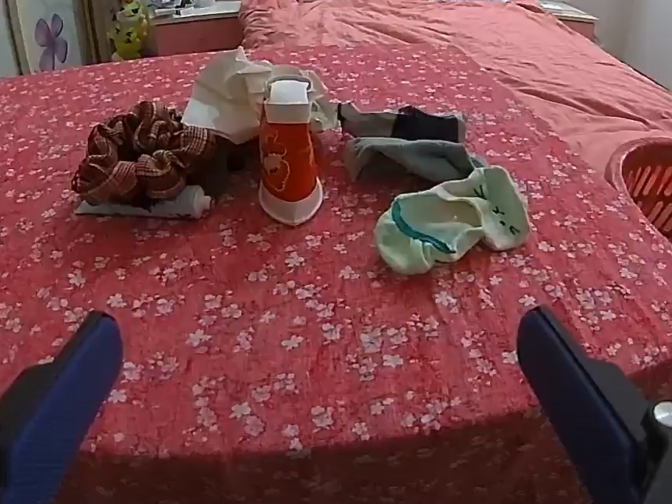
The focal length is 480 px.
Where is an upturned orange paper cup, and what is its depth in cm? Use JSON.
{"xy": [286, 156], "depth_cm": 33.4}
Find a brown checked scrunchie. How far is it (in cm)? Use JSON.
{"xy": [141, 156], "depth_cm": 34.5}
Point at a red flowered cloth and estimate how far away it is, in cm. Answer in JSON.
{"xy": [12, 269], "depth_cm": 27.6}
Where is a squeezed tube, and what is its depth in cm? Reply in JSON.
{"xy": [168, 203], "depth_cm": 32.9}
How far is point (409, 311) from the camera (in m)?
0.27
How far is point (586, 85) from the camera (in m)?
1.31
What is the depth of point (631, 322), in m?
0.25
